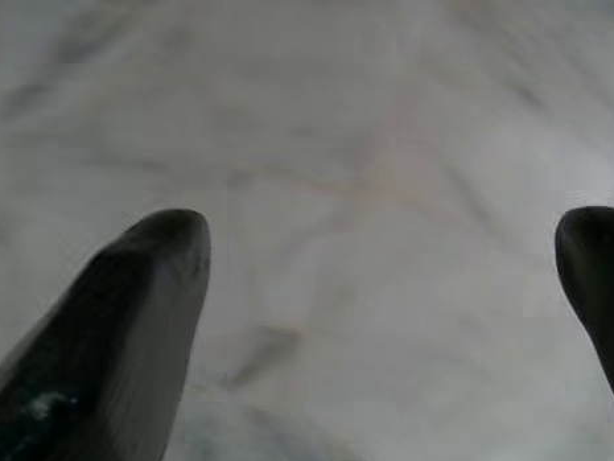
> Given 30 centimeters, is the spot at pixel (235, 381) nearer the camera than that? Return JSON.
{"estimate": false}
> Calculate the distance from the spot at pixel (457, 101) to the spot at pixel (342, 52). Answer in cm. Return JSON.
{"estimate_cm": 19.6}
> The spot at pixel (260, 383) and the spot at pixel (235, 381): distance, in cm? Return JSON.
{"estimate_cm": 3.3}
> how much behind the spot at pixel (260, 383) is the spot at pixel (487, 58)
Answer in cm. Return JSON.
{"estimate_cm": 12.0}
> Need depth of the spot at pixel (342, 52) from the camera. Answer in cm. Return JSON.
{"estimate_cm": 83.6}
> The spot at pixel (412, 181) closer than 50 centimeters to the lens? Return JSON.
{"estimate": false}
